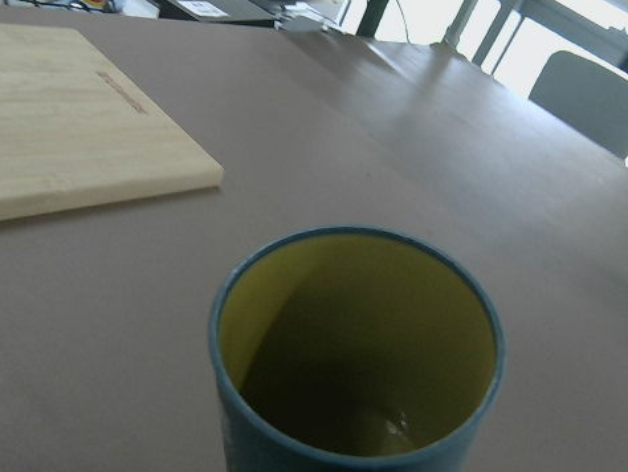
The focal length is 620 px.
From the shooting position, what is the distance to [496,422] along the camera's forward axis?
423mm

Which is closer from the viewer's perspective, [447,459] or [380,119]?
[447,459]

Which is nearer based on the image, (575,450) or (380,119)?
(575,450)

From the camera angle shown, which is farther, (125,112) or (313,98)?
(313,98)

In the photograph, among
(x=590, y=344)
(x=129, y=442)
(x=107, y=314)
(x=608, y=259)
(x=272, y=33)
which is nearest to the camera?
(x=129, y=442)

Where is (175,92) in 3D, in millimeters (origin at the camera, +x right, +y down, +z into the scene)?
(-141, -147, 631)

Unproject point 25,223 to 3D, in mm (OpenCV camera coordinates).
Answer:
(-180, -8, 391)

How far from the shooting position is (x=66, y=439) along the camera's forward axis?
0.29m

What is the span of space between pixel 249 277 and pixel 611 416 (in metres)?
0.42

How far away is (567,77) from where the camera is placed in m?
2.19

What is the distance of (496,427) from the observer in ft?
1.37

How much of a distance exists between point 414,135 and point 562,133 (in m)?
0.53

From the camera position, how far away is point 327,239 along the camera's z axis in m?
0.19

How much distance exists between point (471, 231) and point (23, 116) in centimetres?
43.9

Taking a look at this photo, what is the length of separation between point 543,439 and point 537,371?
0.07 m

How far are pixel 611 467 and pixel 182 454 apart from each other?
1.016ft

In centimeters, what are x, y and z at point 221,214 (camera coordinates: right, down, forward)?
(-7.2, -1.7, 48.8)

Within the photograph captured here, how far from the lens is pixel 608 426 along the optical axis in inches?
18.67

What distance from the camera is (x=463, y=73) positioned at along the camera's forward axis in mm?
1264

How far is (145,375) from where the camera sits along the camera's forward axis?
33.6 cm

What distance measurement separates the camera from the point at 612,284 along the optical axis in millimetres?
699

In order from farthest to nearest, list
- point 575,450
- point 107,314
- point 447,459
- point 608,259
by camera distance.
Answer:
point 608,259
point 575,450
point 107,314
point 447,459

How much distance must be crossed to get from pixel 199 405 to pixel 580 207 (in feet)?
2.34
